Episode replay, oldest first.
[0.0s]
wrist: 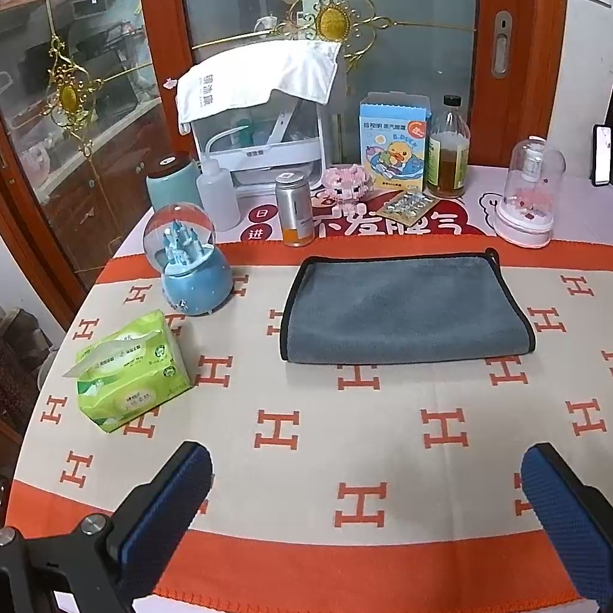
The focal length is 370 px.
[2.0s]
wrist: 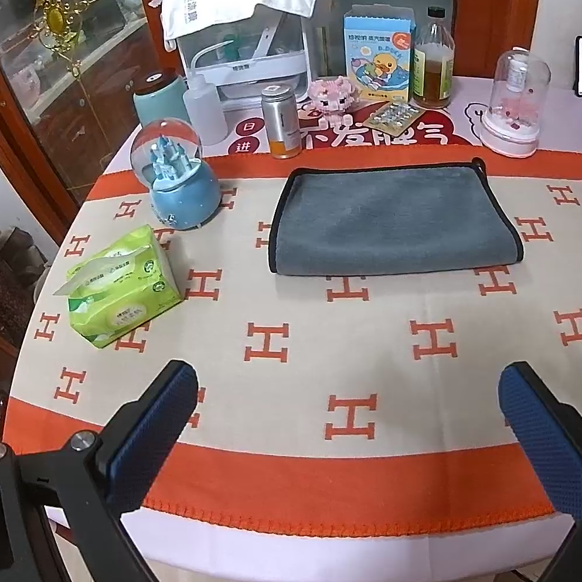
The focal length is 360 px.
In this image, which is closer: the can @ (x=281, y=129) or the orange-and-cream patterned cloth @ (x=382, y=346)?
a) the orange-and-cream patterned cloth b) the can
a

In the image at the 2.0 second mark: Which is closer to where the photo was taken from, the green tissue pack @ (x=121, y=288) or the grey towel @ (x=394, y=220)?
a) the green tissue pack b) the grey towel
a

